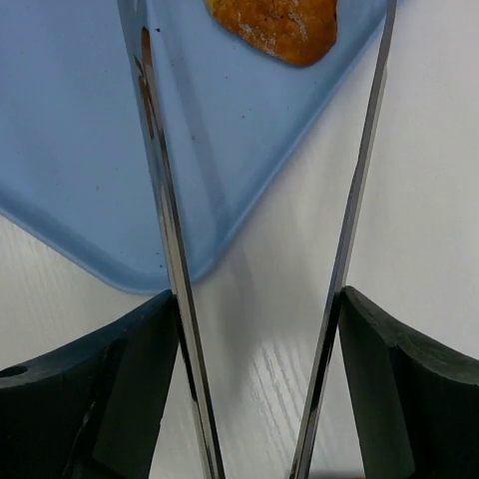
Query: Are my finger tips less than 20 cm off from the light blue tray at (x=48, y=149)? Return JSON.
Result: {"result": true}
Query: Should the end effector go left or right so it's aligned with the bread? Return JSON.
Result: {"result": "right"}
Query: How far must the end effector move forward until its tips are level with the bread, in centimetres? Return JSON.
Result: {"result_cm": 10.5}
